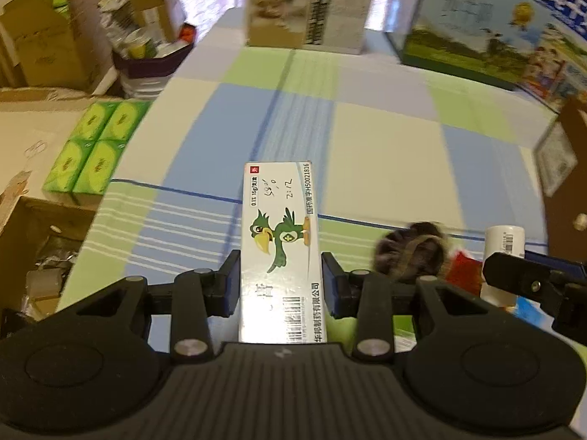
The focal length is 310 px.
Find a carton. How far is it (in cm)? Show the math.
Pixel: (281, 268)
Opposite edges: (241, 253), (319, 252)
Size in the image = √((319 - 241)² + (253 - 252)²) = 78 px
Real size ≈ 3.6 cm
Distance from the camera = focal length × real size / size in the image = 310 × 3.6 / 78 = 14.3 cm
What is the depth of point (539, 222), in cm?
28.5
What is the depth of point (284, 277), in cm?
13.5
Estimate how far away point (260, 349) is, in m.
0.060
